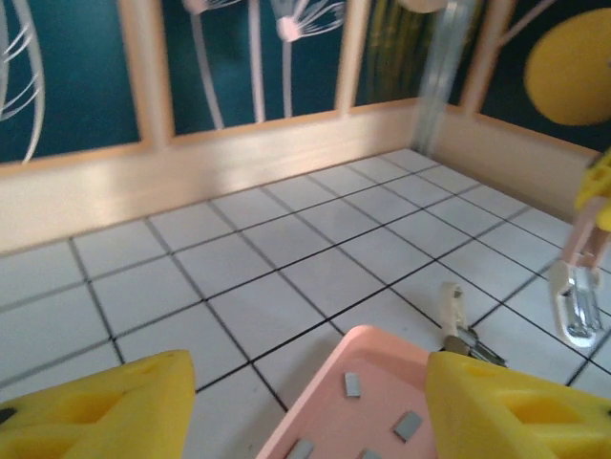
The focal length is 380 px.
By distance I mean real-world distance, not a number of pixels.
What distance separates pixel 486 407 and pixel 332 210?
0.55 metres

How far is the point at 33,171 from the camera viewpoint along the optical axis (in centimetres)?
44.1

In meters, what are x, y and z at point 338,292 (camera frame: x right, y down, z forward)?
(0.042, 0.073, 0.458)

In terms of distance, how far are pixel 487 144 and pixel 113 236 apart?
72.4 centimetres

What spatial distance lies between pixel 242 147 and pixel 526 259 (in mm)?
463

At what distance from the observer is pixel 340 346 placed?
1.114 ft

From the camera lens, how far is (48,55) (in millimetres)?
399

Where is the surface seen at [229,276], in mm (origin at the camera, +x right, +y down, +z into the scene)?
(-91, 55, 465)

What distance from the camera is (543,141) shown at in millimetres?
701

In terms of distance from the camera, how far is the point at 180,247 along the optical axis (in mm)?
503

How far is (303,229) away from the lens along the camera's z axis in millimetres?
562

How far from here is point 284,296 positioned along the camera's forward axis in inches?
17.49

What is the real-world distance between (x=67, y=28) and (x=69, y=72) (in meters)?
0.04

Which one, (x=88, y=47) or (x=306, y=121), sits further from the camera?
(x=306, y=121)

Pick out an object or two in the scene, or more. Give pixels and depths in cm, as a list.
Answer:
- stapler (574,298): 28.6 cm

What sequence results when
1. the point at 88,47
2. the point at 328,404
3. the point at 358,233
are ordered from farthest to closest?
the point at 358,233 > the point at 88,47 > the point at 328,404

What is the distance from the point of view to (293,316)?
0.42 meters

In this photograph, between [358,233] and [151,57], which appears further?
[358,233]
